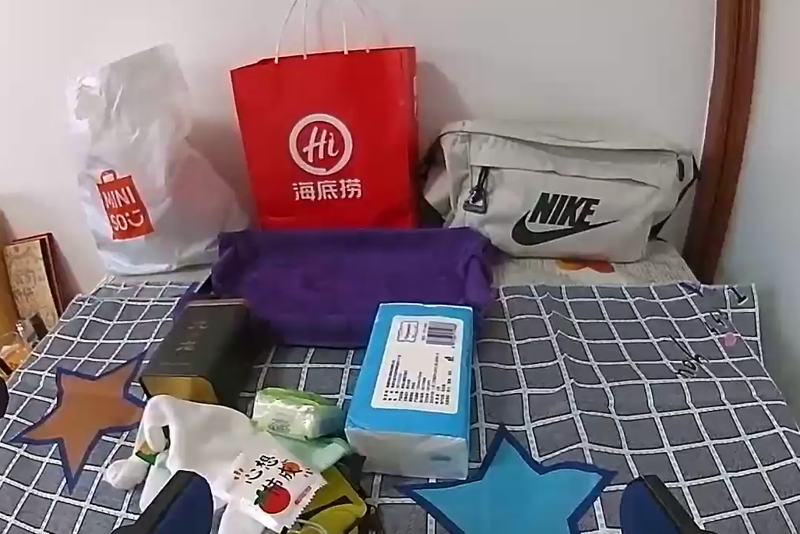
Out of the blue tissue pack and the red paper bag seen at (327, 125), the wider one in real life is the red paper bag.
the on-screen vertical direction for getting the red paper bag seen at (327, 125) to the blue tissue pack is down
Looking at the image, the grey Nike pouch is positioned relative to the blue tissue pack in this vertical direction: up.
For it to be horizontally centred in the picture, the grey Nike pouch would have to travel to the left.
The grey Nike pouch sits, compared with the blue tissue pack, to the right in the photo.
Horizontally in the image, the grey Nike pouch is, relative to the red paper bag seen at (327, 125), to the right.
Pushing the blue tissue pack to the red paper bag seen at (327, 125) moves it, in depth from the camera, farther
